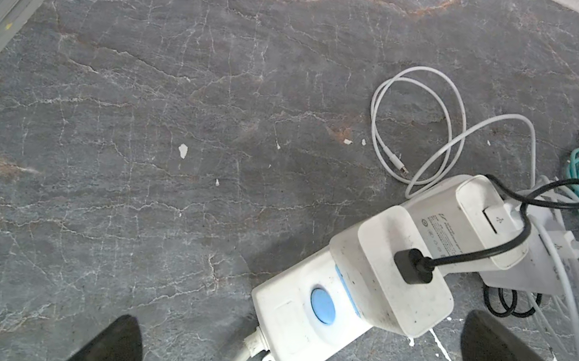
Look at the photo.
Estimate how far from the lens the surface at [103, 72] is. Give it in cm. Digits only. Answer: 25.3
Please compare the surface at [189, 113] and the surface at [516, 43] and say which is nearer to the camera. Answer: surface at [189, 113]
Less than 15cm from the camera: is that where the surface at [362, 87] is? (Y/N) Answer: N
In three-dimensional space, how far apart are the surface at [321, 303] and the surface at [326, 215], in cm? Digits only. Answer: 6.4
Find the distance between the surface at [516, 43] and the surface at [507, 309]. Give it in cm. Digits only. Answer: 25.8
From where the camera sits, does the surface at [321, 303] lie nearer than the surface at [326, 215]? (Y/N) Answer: Y
